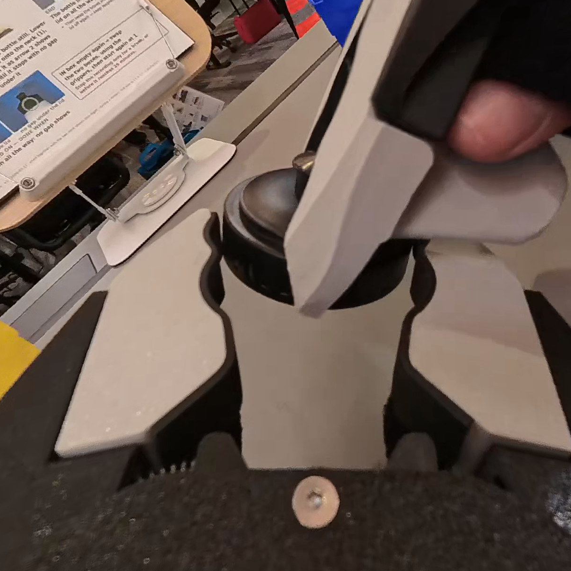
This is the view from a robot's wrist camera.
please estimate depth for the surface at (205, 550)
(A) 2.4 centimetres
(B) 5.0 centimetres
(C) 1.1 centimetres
B
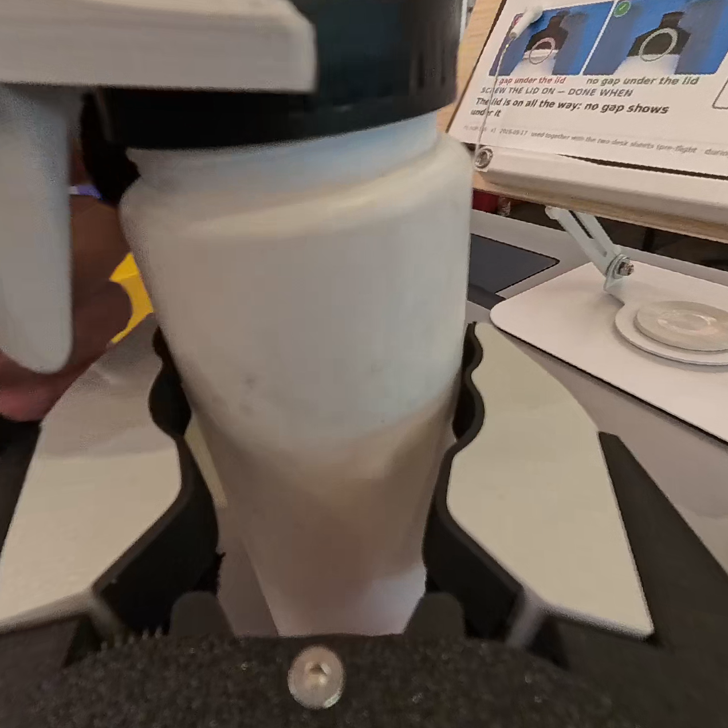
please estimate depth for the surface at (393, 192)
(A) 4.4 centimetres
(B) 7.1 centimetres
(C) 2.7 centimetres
B
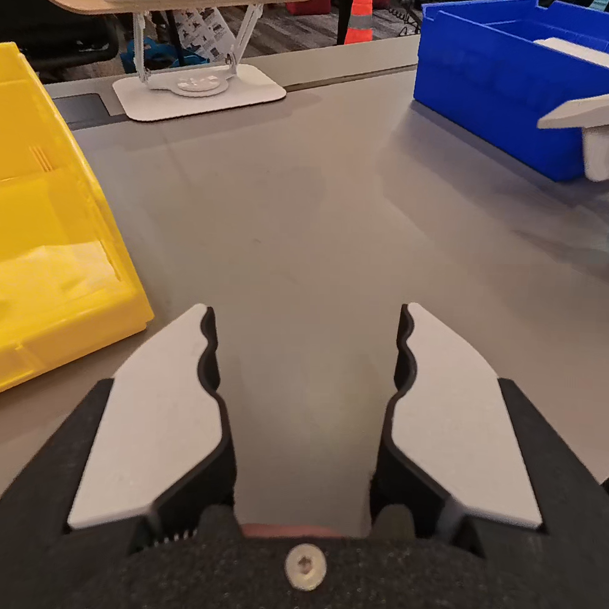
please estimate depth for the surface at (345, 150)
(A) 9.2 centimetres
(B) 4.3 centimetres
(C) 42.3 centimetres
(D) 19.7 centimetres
C
